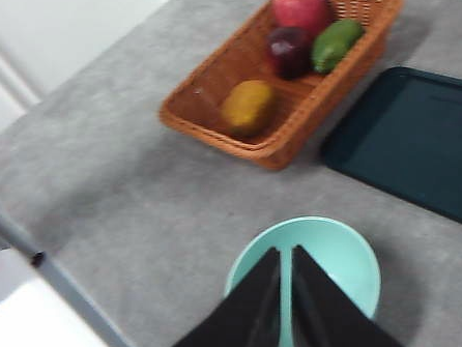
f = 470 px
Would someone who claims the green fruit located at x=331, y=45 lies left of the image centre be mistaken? Yes.
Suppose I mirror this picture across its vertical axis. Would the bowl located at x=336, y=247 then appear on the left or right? Left.
